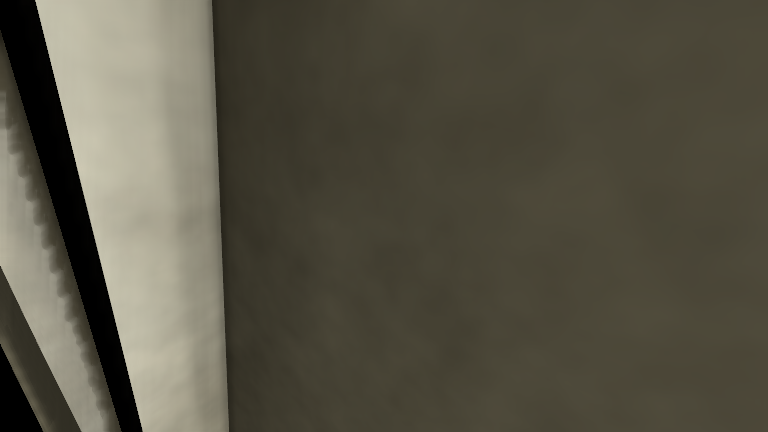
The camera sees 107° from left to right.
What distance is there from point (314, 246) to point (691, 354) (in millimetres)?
230

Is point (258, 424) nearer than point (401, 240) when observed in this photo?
No

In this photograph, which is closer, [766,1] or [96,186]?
[766,1]

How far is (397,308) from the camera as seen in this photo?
0.700 feet

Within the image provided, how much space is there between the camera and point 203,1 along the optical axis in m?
0.227

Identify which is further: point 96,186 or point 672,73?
point 96,186

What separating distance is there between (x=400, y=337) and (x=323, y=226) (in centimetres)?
10.5

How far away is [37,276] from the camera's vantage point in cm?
28.2

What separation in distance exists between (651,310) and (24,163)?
455mm

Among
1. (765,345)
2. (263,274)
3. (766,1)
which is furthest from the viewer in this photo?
(263,274)

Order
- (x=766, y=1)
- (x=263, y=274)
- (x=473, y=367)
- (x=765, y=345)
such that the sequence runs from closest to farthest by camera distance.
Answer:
(x=766, y=1) → (x=765, y=345) → (x=473, y=367) → (x=263, y=274)

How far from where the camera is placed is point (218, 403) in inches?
16.77

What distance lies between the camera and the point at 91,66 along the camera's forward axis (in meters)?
0.190

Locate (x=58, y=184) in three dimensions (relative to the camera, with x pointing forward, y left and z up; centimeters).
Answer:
(24.2, 27.3, 2.6)

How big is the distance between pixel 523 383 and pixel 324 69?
0.775 ft

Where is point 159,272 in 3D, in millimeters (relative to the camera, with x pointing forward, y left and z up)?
(279, 217, -55)

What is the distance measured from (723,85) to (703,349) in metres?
0.109

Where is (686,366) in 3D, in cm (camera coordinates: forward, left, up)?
(13.1, -13.8, -6.8)

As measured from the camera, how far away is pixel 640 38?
0.112m

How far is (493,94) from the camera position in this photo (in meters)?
0.144

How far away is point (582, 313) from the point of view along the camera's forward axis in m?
0.148

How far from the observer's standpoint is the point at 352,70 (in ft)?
0.596

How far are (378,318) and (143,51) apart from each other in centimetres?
26.2
